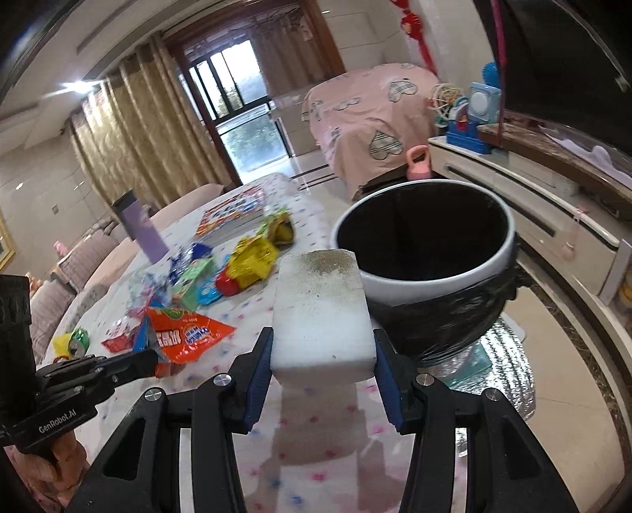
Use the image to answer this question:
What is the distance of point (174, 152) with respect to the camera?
184.7 cm

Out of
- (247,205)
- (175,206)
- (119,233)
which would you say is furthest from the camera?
(119,233)

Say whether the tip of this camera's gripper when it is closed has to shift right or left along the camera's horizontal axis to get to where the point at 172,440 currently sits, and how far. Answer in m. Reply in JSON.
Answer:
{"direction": "left", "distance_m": 0.048}

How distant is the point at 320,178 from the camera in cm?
213.7

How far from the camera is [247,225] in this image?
430mm

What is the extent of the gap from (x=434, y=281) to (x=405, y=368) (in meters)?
0.105

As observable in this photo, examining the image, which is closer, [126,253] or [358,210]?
[358,210]

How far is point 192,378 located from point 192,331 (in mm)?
94

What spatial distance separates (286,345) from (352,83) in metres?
2.093

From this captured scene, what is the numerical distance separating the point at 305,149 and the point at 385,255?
138.00 inches

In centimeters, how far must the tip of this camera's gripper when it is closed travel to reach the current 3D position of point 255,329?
13.2

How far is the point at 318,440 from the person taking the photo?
13.6cm

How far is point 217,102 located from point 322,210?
12.438 feet

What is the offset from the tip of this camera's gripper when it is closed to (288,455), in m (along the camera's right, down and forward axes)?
(-0.024, 0.092, 0.004)

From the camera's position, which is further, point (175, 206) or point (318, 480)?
point (175, 206)

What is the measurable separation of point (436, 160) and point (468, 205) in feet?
3.795

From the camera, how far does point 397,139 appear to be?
1242mm

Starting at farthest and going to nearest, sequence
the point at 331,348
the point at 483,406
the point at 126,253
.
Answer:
the point at 126,253 > the point at 331,348 > the point at 483,406

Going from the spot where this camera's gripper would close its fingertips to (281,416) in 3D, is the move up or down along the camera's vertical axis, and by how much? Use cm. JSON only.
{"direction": "down", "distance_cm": 7.3}

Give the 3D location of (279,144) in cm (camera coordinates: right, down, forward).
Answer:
(-64.3, -196.0, 334.6)

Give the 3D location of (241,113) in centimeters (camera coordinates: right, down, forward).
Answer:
(-121.0, -242.1, 300.0)

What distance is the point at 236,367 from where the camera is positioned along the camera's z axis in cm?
8.1

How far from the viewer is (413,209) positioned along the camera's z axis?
32.3 cm

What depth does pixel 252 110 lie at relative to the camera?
299.7cm

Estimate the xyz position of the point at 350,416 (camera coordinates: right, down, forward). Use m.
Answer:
(0.020, 0.099, 0.143)

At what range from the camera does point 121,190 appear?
1900 mm
